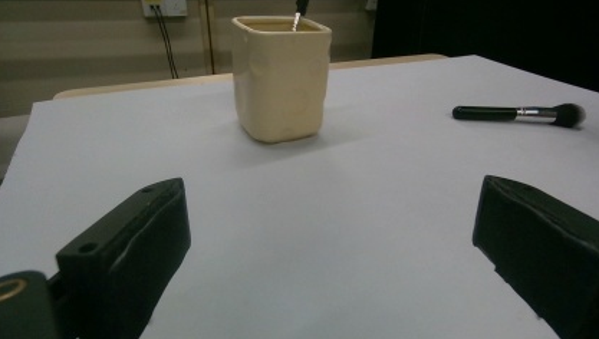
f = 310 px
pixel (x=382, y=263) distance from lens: 8.1 inches
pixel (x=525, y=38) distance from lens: 41.3 inches
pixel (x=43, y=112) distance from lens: 14.2 inches
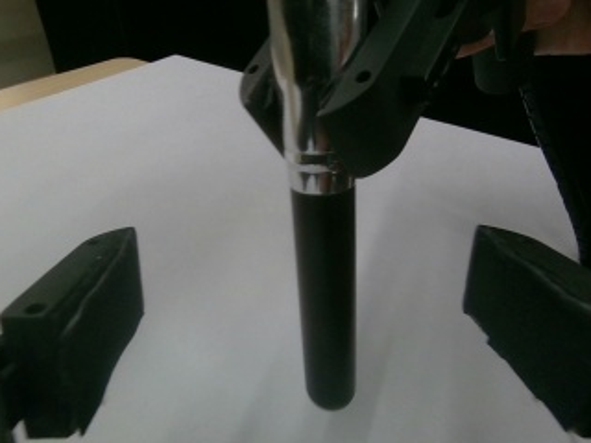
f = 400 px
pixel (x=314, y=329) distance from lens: 4.6 inches
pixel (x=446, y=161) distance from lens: 15.4 inches
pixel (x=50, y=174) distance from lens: 11.4 inches
